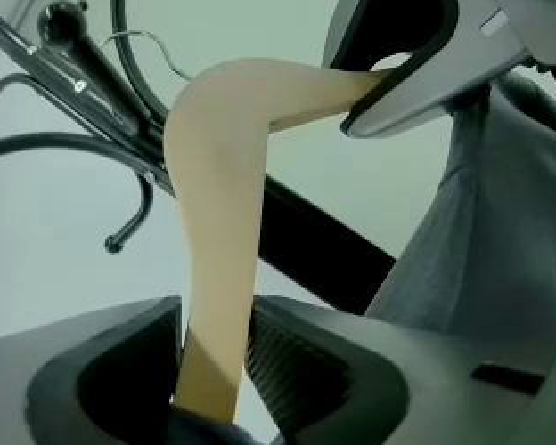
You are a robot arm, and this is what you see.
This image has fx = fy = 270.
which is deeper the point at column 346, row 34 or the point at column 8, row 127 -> It's the point at column 8, row 127.
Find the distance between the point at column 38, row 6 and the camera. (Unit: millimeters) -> Its depth is about 565mm.
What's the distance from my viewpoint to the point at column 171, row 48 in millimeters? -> 613mm from the camera.
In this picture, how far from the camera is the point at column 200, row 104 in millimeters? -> Around 113mm.
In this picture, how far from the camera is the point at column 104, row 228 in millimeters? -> Estimated at 589mm.
